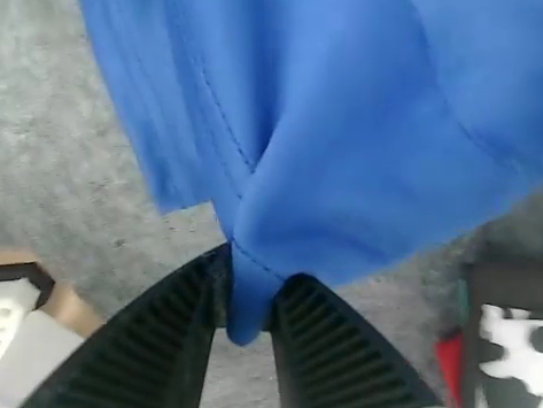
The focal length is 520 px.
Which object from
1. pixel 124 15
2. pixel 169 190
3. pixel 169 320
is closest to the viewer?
pixel 169 320

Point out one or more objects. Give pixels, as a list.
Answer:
- blue shirt (364, 98)

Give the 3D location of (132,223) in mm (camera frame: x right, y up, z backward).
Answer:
(-60, -8, -227)

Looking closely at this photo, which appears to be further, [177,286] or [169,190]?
[169,190]

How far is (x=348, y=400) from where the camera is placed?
0.285ft

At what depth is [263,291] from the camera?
0.410 ft

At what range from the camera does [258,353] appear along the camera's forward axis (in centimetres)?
26.1

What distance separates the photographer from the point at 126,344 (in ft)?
0.315

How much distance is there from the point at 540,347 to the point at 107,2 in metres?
0.193

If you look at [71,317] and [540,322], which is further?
[71,317]

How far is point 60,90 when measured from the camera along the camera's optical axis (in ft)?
0.655

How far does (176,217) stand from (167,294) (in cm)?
11.6

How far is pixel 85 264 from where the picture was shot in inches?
9.26

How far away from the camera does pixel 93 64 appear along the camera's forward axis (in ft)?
0.644

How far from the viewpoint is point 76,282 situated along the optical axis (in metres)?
0.239

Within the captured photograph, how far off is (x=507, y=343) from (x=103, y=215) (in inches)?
6.60

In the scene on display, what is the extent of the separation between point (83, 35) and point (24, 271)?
0.111 meters

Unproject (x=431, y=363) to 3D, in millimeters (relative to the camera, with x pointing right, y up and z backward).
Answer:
(80, -79, -267)
